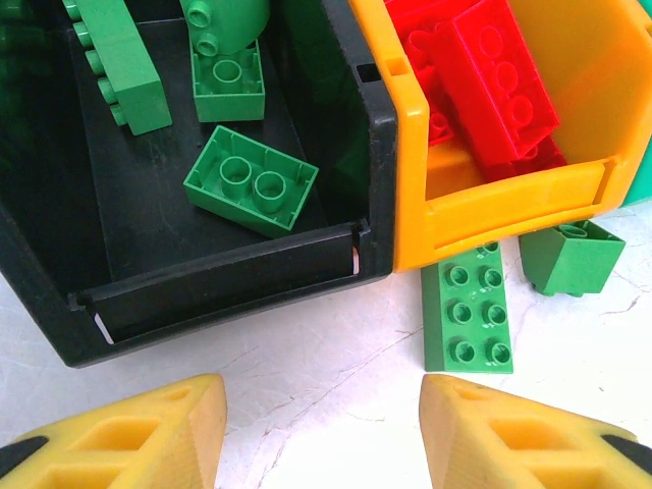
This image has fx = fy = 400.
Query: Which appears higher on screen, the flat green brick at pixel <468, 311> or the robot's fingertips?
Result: The flat green brick at pixel <468, 311>
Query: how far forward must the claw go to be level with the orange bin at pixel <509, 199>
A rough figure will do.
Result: Roughly 9 cm
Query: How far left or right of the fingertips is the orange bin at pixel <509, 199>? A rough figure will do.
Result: 8 cm right
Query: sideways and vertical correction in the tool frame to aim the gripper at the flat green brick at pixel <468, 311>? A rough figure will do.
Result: 6 cm right, then 3 cm down
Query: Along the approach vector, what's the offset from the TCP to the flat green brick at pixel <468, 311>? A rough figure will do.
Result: Roughly 7 cm
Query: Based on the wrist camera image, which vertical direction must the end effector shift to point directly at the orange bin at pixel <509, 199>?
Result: Up
